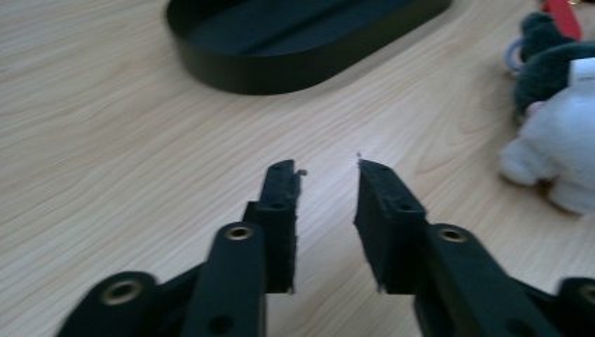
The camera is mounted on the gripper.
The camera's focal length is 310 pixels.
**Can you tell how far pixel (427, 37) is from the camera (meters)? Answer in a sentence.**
I'd say 0.258 meters.

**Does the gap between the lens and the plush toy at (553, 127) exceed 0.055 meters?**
Yes

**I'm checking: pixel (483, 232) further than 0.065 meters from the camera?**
Yes

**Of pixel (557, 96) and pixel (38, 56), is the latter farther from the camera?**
Yes

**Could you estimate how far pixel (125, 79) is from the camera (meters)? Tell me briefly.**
0.228 meters from the camera.

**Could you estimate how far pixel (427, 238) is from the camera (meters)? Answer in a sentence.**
That's 0.072 meters.

